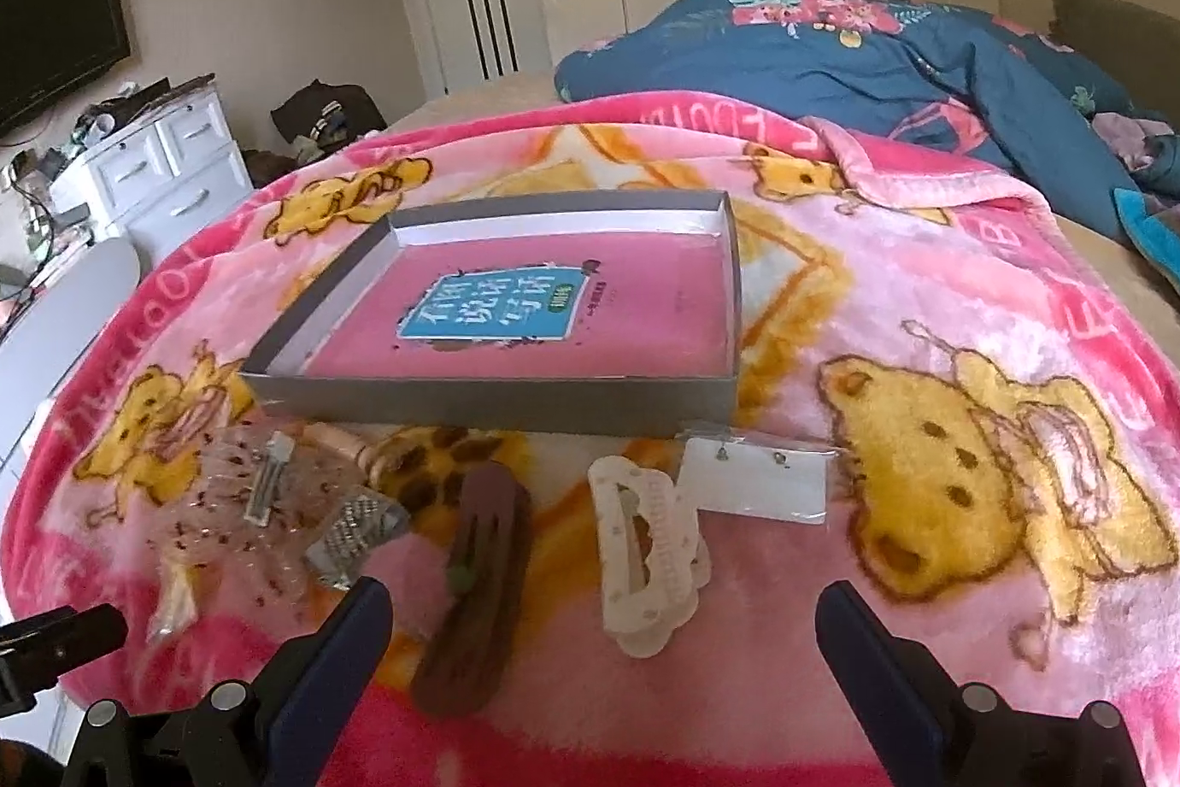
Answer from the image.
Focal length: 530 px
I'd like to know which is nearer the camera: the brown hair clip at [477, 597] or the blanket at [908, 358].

The brown hair clip.

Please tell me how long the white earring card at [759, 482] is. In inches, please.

Approximately 2.6 in.

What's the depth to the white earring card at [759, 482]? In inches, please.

Approximately 8.5 in.

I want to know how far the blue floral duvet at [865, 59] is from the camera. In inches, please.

Approximately 17.4 in.

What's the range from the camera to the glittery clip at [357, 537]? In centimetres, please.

Approximately 20.3 cm.

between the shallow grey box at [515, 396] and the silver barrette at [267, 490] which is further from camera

The shallow grey box.

